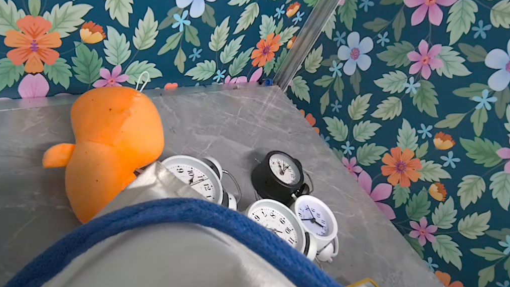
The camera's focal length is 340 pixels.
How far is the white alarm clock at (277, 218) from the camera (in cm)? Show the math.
Physical size ~ 10.9 cm
Edges: (254, 202), (314, 244)
Apparent size = sqrt((314 - 254)**2 + (244 - 202)**2) = 73 px
Distance = focal length * physical size / apparent size = 340 * 10.9 / 73 = 50.8 cm
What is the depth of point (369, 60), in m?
0.734
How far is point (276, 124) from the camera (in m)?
0.782
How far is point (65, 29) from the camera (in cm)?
47.7
